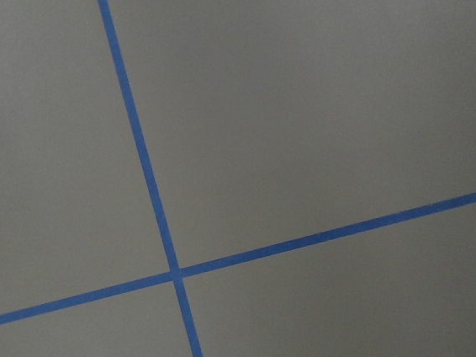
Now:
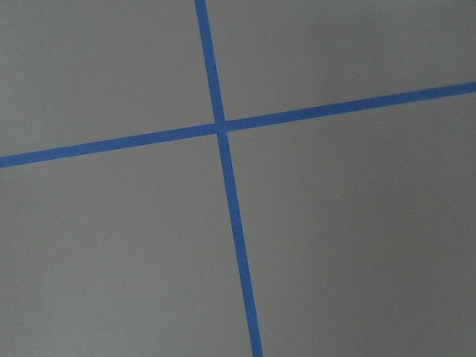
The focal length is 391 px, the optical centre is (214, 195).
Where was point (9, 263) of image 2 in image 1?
out of view
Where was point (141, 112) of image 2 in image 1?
[103, 268]
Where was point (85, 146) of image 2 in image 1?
[57, 303]
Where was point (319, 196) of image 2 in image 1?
[273, 330]
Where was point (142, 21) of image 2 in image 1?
[97, 187]
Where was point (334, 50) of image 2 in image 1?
[272, 195]
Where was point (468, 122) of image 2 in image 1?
[407, 248]
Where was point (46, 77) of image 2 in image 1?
[19, 245]
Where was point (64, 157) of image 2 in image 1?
[39, 313]
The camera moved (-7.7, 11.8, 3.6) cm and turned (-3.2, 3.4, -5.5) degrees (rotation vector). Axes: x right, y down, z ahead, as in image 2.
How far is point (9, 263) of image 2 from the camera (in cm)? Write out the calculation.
Match in image 1: out of view, so can't triangulate
Depth by eye ~ 37.1 cm
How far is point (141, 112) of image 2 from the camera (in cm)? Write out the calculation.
Match in image 1: (103, 268)
Lens distortion: small
With the camera's turn undone = (103, 268) rotated by (3.2, -3.4, 5.5) degrees = (73, 235)
Parallax in y = 235 - 112 = 123 px
Pixels from centre = 235 - 195 = 40 px
Depth = (focal length * move down - pixels from centre * move ahead) / parallax = (391 * 11.8 - 40 * 3.6) / 123 = (4613.8 - 144) / 123 = 4469.8 / 123 = 36.3 cm
